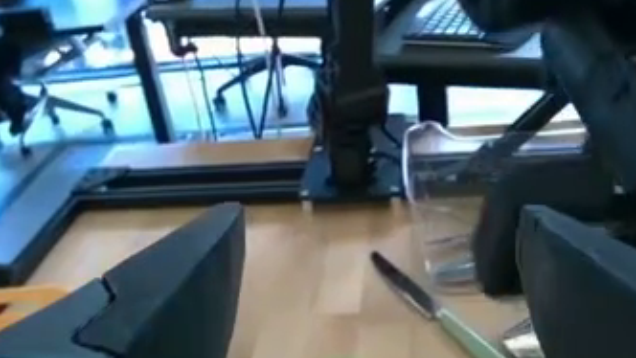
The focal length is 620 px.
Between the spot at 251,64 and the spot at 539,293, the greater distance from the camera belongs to the spot at 251,64.
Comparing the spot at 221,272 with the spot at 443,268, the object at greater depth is the spot at 443,268.
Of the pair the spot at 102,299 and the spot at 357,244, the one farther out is the spot at 357,244.
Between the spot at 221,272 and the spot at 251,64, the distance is 328.8 cm.
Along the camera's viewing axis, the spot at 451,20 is 104.4 cm out.
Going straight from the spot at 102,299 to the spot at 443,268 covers 59.0 cm.
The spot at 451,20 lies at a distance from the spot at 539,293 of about 100.9 cm.
